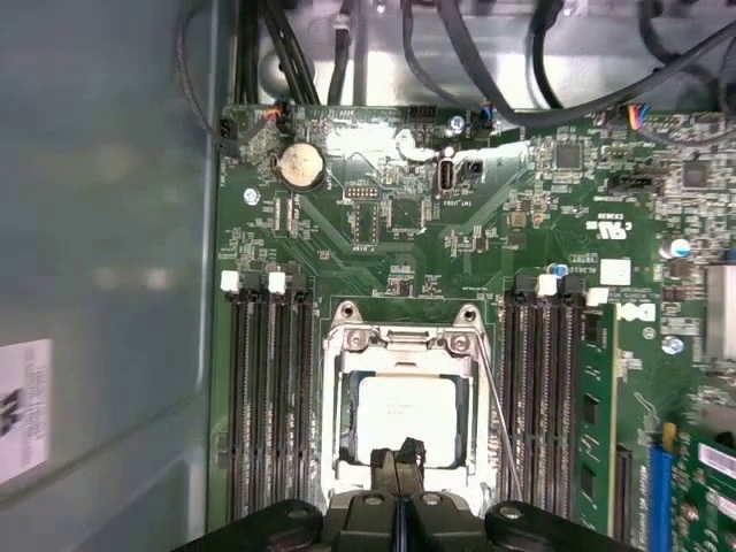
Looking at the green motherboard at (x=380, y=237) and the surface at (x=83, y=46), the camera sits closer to the surface at (x=83, y=46).
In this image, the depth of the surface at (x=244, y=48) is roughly 0.23 m.
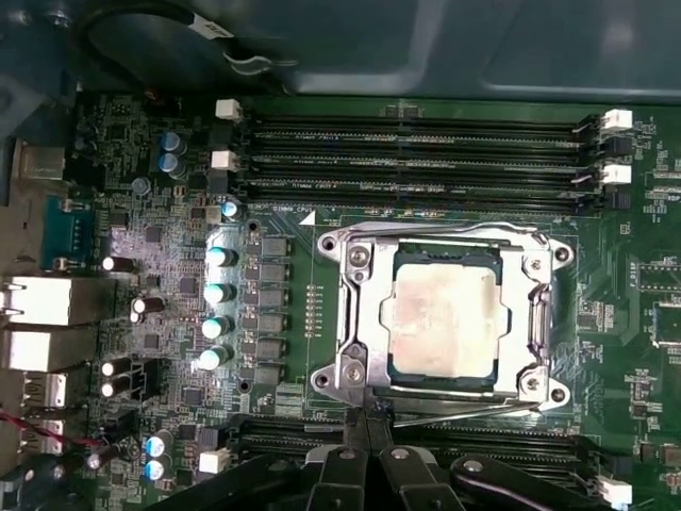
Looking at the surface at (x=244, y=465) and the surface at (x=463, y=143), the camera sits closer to the surface at (x=244, y=465).
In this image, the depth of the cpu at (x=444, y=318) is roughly 0.16 m.
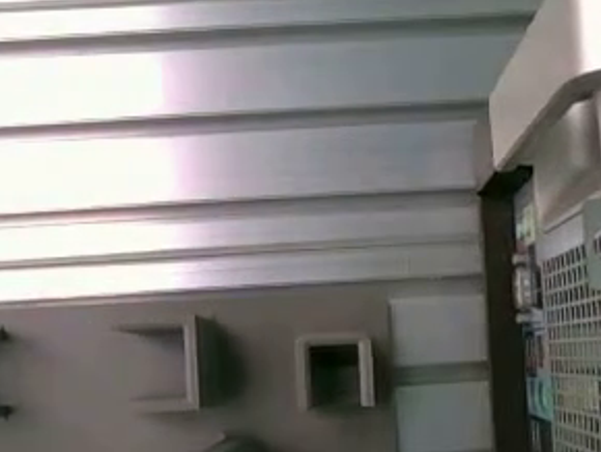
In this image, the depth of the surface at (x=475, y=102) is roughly 0.38 m.
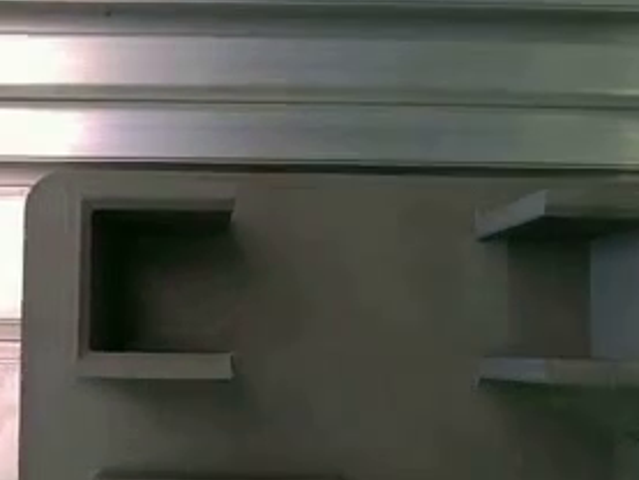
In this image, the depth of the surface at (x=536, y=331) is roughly 0.23 m.
